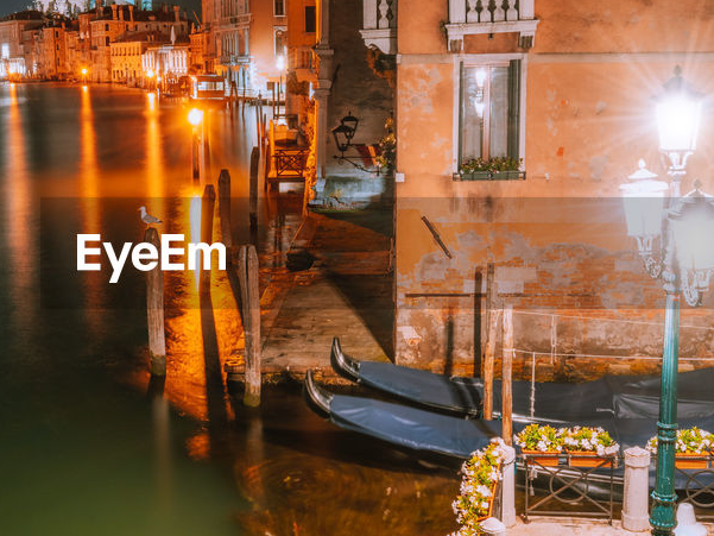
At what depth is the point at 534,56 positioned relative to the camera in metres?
12.2

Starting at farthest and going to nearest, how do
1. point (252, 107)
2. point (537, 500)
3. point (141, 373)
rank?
point (252, 107), point (141, 373), point (537, 500)

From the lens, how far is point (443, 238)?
1286cm

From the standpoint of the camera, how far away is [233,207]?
29874 millimetres

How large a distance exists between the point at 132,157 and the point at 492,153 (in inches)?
1362

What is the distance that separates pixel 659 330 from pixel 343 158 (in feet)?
49.1

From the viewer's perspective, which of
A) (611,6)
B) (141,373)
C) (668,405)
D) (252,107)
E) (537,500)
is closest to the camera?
(668,405)

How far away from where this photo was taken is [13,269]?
75.5ft

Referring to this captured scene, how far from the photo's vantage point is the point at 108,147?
48.9m

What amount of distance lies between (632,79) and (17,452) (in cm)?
1012

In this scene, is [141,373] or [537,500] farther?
[141,373]

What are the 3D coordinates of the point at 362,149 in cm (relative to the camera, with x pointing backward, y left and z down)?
(-2692, -13, -355)

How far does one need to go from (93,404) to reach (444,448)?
641 centimetres

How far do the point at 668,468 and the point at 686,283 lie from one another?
4.56 feet

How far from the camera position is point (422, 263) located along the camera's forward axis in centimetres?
1301

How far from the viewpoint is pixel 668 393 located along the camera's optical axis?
668 cm

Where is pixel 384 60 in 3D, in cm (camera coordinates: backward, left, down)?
(-2077, -59, -478)

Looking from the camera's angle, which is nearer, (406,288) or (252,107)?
(406,288)

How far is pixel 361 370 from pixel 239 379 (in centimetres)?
267

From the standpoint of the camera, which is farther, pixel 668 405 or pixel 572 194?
pixel 572 194

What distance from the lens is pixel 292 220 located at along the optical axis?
88.2 feet

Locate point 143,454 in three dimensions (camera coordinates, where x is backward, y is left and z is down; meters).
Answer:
(-12.98, 3.14, 2.73)

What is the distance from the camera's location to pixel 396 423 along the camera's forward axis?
11554 millimetres
